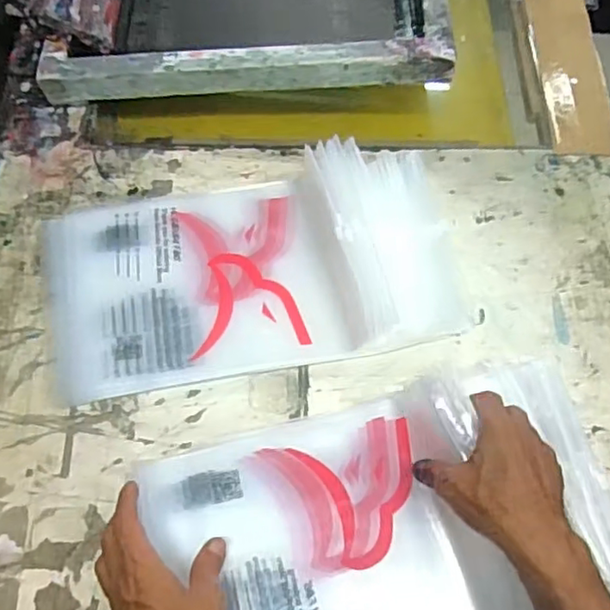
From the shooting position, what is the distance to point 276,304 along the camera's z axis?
59.6 centimetres

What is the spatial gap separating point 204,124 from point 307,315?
32.0 centimetres

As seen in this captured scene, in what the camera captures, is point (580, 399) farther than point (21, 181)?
No

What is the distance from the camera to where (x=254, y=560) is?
0.50 meters

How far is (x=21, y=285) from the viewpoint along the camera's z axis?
1.995ft

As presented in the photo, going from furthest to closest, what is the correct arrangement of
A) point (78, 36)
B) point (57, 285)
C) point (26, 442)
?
point (78, 36) > point (57, 285) > point (26, 442)

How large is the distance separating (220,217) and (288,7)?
29.4 cm

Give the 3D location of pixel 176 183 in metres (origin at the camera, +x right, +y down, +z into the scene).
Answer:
(-0.138, -0.131, 0.663)

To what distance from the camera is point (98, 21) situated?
696mm

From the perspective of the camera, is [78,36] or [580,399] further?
[78,36]

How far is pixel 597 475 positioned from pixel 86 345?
45.7 centimetres

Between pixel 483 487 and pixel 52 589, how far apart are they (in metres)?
0.35

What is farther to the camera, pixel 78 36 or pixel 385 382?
pixel 78 36

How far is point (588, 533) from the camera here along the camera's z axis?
1.597 ft

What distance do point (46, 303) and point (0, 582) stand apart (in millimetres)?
248

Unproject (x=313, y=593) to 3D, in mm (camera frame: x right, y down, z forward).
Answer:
(7, 230, 493)

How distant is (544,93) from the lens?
708mm

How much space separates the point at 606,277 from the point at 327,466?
34.4cm

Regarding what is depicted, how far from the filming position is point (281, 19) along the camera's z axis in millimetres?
736

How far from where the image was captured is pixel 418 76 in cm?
65.7

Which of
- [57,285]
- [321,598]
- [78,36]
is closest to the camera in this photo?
[321,598]

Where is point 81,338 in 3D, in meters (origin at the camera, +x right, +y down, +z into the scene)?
(-0.210, 0.031, 0.579)

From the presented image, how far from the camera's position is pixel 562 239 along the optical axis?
0.64 m
